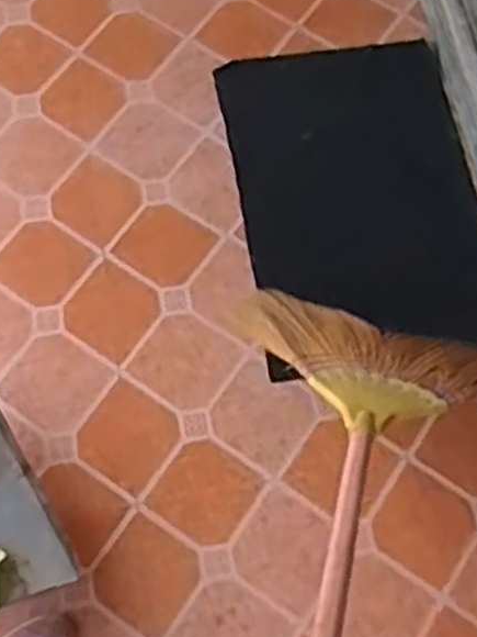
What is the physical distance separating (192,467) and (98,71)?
27.77 inches

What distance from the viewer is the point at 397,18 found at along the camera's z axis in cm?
160.3

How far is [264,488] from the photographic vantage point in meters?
1.255

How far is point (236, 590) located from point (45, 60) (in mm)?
928

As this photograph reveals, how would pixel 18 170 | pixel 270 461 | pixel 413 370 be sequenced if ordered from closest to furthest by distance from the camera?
pixel 413 370 → pixel 270 461 → pixel 18 170

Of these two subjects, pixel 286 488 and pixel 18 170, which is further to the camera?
pixel 18 170

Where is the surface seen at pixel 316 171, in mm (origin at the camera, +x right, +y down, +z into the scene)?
(135, -255, 1503)

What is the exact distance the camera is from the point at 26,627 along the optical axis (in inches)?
46.33

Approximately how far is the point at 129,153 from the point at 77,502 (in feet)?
1.896

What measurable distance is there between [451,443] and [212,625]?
1.419 feet

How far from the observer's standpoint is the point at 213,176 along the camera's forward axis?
1.450 metres

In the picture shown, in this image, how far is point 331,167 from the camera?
150.4cm

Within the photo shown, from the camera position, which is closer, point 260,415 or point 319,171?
point 260,415

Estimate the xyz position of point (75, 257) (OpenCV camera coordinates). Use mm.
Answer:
(-258, -97, 1370)

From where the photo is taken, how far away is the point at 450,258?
145.0 cm

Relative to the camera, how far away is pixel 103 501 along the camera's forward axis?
125.3cm

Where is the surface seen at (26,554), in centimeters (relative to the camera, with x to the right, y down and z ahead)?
(-26.9, 29.8, 111.4)

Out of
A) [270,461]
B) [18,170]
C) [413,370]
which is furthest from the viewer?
[18,170]

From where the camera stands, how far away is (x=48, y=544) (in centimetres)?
111.8

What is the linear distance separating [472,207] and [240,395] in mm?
525

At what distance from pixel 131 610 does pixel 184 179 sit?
2.209ft

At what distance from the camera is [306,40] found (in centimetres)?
157.3
